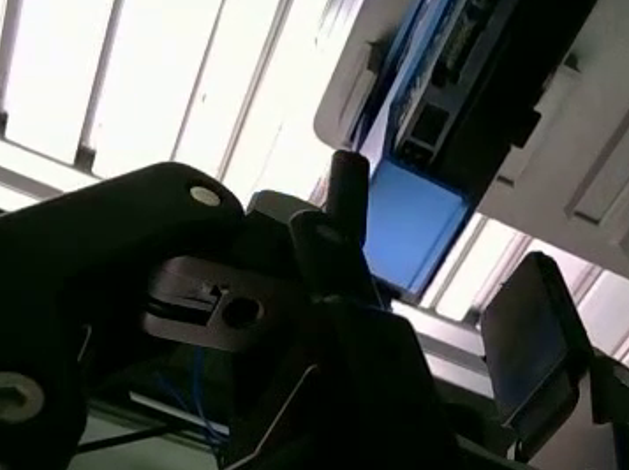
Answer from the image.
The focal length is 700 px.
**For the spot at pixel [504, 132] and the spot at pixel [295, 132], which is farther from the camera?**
the spot at pixel [295, 132]

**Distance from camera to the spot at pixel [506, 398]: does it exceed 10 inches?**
no

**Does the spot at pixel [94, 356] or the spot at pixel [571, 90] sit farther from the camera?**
the spot at pixel [571, 90]

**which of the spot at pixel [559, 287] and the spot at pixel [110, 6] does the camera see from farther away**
the spot at pixel [110, 6]

